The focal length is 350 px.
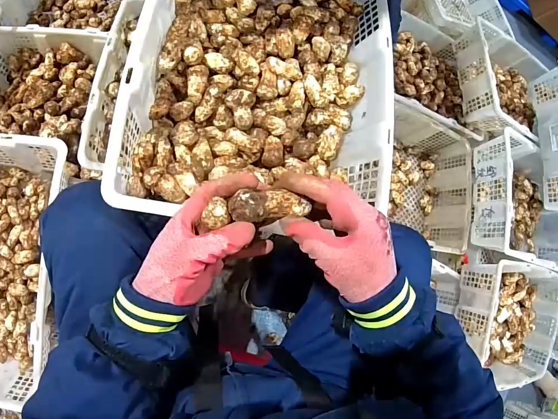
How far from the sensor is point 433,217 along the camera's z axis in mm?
1043

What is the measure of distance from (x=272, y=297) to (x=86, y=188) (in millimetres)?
452

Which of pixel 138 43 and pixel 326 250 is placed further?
pixel 138 43

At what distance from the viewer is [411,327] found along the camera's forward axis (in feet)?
0.918

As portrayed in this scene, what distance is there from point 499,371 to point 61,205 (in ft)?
3.913

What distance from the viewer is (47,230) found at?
35.2 cm

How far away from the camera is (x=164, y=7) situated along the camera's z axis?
1.378ft

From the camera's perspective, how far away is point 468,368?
29.4 centimetres

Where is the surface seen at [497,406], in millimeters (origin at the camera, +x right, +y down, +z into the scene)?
(271, 214, 307)

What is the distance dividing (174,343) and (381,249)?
197 millimetres

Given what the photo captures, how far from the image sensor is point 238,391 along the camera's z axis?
1.125ft

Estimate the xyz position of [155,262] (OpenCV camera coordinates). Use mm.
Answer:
(-104, 44, 281)

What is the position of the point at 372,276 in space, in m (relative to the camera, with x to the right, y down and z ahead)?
(0.079, 0.053, 0.281)

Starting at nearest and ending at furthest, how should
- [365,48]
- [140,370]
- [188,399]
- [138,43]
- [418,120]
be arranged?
[140,370] < [188,399] < [138,43] < [365,48] < [418,120]

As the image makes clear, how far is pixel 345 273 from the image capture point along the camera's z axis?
0.287 meters

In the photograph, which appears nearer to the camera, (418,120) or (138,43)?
(138,43)

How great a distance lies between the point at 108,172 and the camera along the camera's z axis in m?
0.347

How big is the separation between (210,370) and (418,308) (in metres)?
0.242

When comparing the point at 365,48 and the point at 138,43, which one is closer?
the point at 138,43

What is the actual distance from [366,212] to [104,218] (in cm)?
28.3

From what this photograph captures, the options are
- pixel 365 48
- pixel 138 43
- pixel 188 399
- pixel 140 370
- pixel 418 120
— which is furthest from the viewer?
pixel 418 120

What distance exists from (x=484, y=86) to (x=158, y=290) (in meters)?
1.005

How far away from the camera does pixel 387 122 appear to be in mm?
470
